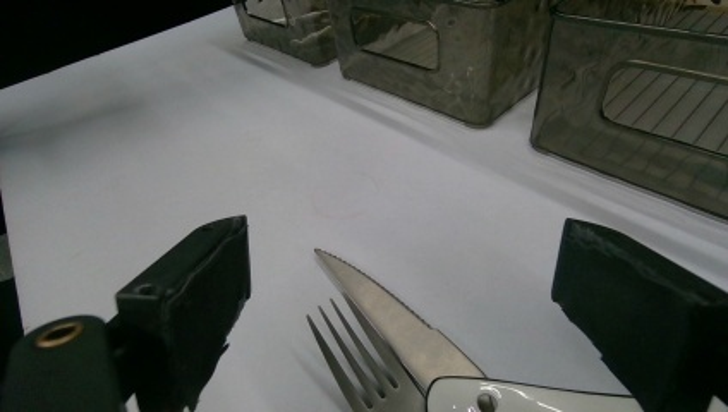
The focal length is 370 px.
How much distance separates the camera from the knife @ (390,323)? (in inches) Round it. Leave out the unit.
6
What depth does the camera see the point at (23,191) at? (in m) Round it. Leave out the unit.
0.28
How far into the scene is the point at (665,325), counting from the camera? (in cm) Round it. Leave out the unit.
6
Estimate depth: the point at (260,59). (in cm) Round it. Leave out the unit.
39
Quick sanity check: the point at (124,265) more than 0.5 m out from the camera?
no
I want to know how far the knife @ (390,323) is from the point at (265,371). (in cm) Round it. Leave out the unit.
5
